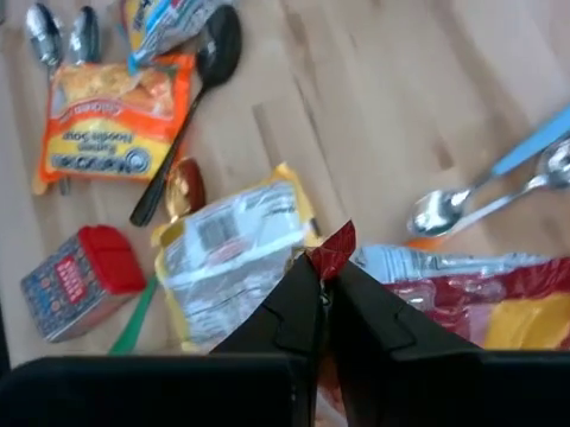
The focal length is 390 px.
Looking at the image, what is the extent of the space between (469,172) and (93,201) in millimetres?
333

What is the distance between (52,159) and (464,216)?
0.350 m

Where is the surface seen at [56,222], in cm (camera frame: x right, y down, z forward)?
(-22.7, 0.9, 38.7)

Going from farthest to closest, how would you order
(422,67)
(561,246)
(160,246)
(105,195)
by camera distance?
(105,195) → (160,246) → (422,67) → (561,246)

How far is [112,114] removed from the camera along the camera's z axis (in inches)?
13.18

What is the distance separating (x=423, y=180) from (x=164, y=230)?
0.663 ft

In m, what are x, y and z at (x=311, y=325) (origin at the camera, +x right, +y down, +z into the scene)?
(0.005, 0.019, 0.067)

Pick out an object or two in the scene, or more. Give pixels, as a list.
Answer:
- packet (485, 301)

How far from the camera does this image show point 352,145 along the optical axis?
30.0 centimetres

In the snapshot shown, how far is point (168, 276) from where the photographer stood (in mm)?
298

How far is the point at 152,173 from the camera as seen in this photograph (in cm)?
33.7

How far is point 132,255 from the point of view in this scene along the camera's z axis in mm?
345

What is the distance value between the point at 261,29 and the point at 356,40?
86 mm

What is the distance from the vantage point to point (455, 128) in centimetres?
27.7

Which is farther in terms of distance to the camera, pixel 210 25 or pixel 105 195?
pixel 105 195

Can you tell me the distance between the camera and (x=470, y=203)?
26.7 centimetres

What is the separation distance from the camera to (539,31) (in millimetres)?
266

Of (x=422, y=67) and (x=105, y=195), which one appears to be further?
(x=105, y=195)
